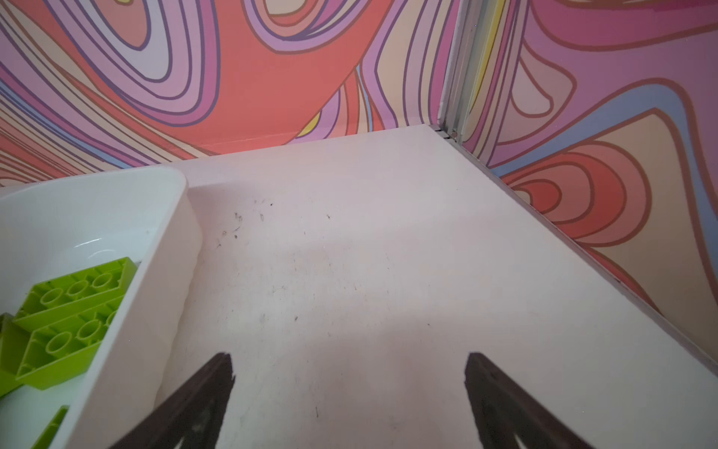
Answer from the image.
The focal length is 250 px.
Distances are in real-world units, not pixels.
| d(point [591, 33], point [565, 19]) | 3.5 cm |
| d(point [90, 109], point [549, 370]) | 57.7 cm |
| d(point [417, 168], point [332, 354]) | 24.6 cm |
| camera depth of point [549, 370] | 15.9 cm |
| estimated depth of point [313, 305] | 19.9 cm |
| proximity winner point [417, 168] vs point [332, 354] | point [332, 354] |
